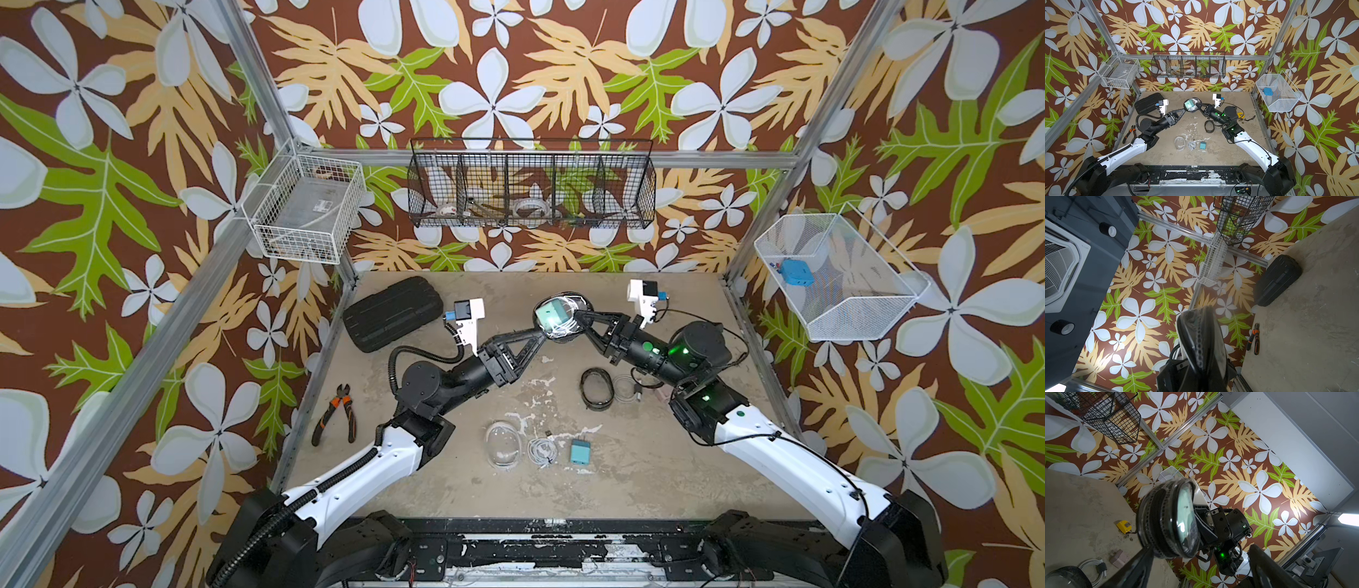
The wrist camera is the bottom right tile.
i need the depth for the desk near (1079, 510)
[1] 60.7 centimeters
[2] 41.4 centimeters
[2]
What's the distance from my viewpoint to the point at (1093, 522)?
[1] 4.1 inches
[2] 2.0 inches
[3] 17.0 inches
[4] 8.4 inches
[3]
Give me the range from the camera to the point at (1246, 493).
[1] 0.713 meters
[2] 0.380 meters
[1]
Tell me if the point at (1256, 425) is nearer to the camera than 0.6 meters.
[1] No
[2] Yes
[1]
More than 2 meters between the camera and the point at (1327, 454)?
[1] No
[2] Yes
[1]
